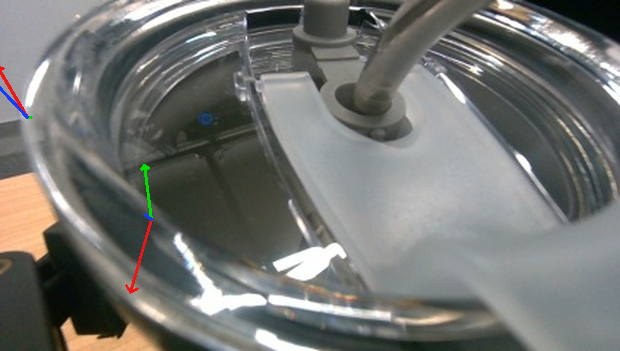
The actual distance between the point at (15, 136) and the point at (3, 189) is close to 147.0 cm.
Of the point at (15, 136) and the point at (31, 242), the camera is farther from the point at (15, 136).
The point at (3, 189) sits 36.3 cm from the camera.
